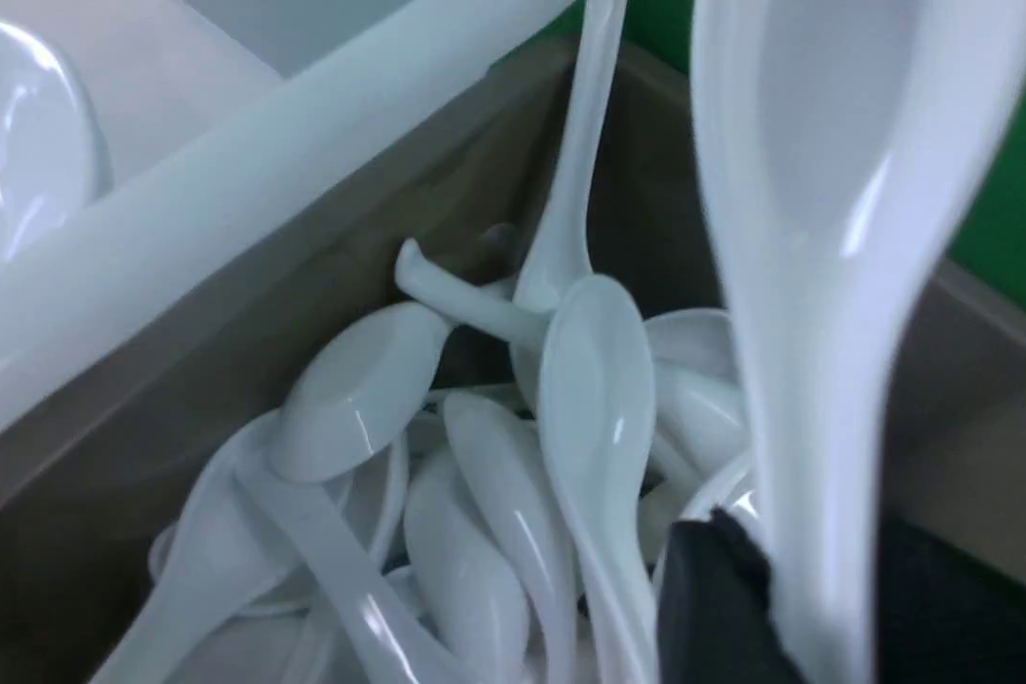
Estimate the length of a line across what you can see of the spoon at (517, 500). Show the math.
Actual span ≈ 7.5 cm
Edge pixels: (474, 395), (575, 641)
Apparent span = √((575 - 474)² + (641 - 395)²) = 266 px
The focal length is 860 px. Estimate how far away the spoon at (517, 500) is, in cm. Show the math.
Depth = focal length · actual span / apparent span = 860 · 7.5 / 266 = 24.2 cm
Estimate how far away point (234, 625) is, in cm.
23.3
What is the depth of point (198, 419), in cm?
24.6
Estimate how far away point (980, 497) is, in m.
0.271
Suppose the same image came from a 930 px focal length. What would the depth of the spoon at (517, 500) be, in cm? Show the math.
Depth = focal length · actual span / apparent span = 930 · 7.5 / 266 = 26.2 cm
